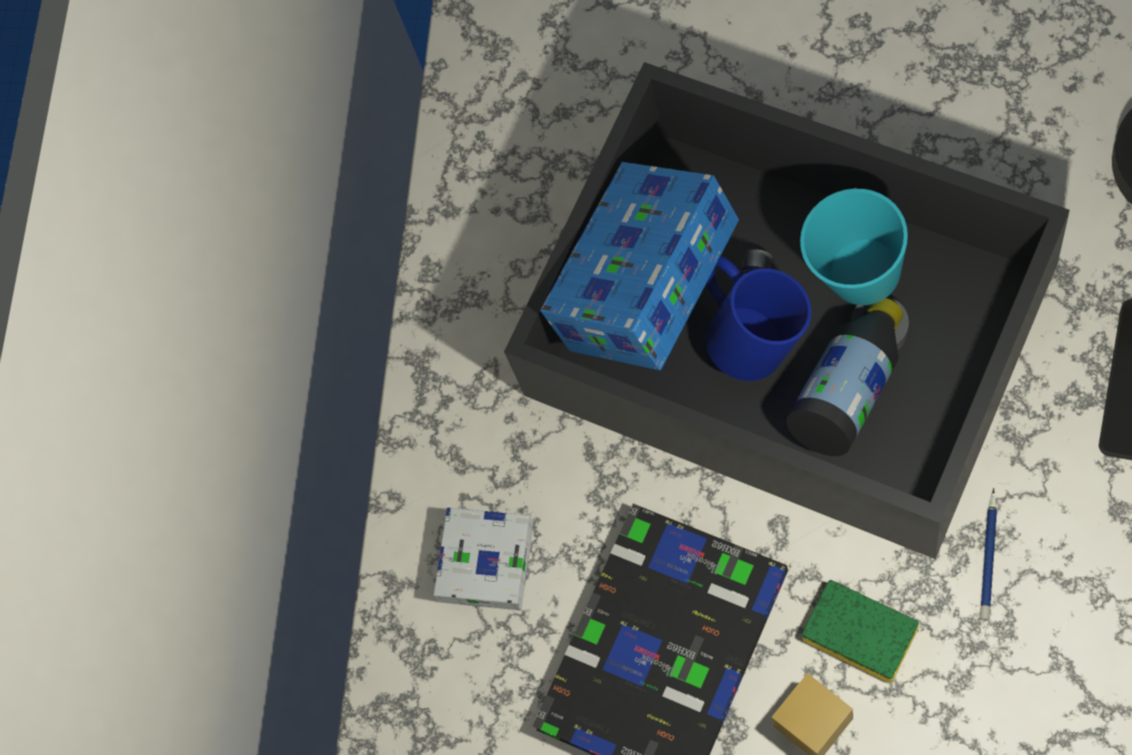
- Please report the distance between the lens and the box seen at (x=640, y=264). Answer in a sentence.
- That's 5.9 ft.
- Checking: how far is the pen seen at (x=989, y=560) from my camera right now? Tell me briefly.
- Depth: 6.0 ft.
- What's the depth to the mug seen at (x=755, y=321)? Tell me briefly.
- Roughly 6.2 ft.
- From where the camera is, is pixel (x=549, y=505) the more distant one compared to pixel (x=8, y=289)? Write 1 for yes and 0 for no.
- 1
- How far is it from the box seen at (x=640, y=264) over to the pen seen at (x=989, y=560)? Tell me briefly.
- ~1.3 ft
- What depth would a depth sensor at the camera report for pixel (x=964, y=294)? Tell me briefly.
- Roughly 6.3 ft from the viewpoint.
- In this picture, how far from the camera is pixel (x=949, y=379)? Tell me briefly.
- 6.2 ft from the camera.
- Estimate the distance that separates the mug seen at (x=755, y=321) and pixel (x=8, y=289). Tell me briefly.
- Close to 2.4 ft.
